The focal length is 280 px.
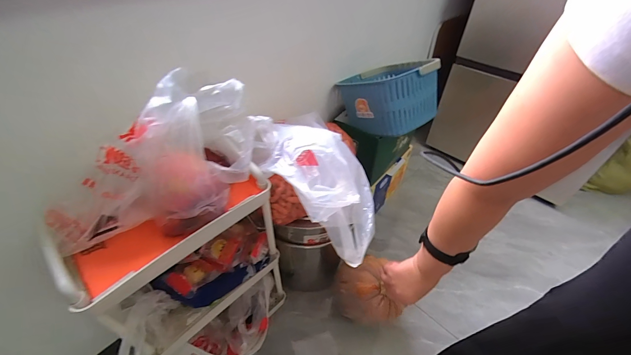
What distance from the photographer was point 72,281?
369 millimetres

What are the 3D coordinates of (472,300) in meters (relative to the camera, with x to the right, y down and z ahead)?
(0.510, 0.401, 0.905)

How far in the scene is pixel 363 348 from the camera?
817 millimetres

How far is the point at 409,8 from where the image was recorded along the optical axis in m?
1.033

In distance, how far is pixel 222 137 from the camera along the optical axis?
46.6cm

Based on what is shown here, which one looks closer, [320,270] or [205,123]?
[205,123]

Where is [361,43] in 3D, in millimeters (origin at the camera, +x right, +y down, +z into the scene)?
(163, -473, 982)

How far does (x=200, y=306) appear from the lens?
605mm

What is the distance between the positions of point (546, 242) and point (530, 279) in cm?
26.3

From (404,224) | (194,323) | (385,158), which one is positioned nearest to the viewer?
(194,323)

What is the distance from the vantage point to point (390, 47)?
1.102m

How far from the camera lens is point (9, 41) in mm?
418

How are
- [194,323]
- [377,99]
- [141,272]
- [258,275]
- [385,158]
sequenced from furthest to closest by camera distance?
1. [385,158]
2. [377,99]
3. [258,275]
4. [194,323]
5. [141,272]

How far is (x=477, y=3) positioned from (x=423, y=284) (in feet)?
3.521

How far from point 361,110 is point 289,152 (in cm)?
46.9

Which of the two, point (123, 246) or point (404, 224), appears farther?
point (404, 224)

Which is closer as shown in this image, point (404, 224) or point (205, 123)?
point (205, 123)

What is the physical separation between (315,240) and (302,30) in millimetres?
546

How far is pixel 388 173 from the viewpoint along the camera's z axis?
1.022 meters

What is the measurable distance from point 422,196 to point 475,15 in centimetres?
73.6

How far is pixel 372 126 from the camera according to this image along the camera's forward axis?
32.94 inches

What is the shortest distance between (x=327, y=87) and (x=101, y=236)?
2.725 feet

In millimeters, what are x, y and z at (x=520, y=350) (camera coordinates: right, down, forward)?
(377, 318, 511)
